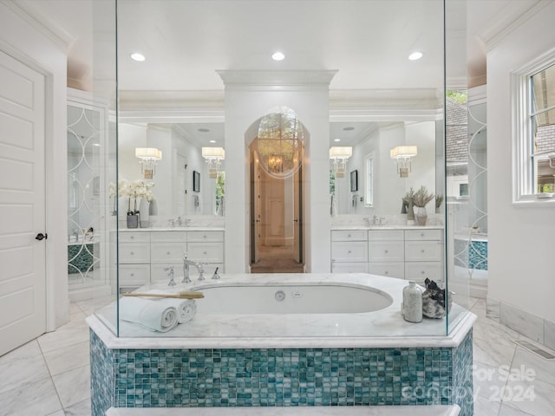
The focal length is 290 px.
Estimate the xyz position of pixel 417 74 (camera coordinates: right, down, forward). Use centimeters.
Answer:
(100, -95, 207)

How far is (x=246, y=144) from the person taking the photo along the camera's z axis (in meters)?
2.56

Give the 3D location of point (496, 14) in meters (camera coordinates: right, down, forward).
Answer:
(1.88, -1.67, 2.50)

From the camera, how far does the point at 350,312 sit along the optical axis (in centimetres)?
202

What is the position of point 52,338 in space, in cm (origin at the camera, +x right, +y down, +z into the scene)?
(-192, 111, 248)

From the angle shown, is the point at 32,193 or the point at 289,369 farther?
the point at 32,193

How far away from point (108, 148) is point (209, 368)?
1350mm

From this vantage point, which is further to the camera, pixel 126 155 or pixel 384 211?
pixel 384 211

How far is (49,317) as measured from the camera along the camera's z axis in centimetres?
262

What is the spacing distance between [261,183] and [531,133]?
239 cm

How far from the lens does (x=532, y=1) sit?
2301mm

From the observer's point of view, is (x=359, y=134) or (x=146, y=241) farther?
(x=359, y=134)

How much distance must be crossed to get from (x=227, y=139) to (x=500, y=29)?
2.65 metres

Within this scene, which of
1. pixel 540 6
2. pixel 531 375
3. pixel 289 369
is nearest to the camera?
pixel 289 369

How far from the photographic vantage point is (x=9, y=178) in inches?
90.1

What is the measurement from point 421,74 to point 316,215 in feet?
4.41

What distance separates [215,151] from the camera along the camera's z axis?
8.46ft

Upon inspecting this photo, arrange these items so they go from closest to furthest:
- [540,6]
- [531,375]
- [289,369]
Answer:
1. [289,369]
2. [531,375]
3. [540,6]

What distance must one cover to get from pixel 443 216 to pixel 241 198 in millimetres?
1564

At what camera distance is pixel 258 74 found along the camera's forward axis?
2.41 metres

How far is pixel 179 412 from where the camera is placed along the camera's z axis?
4.08 ft

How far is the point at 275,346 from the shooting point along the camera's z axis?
1263mm

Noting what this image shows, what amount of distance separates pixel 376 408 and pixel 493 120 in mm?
2837
